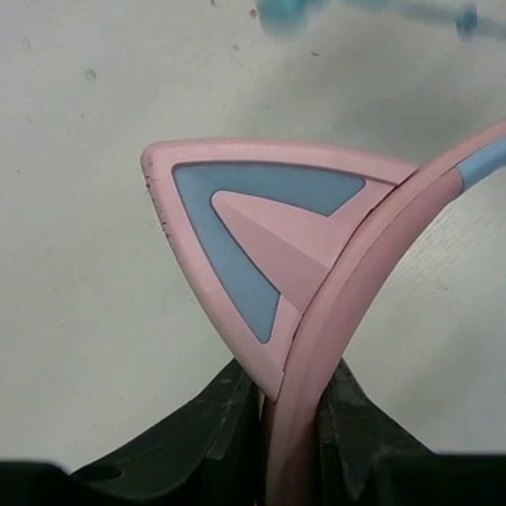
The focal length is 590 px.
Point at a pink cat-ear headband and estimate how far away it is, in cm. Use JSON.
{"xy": [289, 231], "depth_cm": 10.9}
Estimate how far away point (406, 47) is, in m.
0.362
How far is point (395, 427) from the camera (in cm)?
9.2
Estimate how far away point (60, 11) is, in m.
0.367
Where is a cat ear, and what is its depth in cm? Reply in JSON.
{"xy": [259, 215], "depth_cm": 10.9}
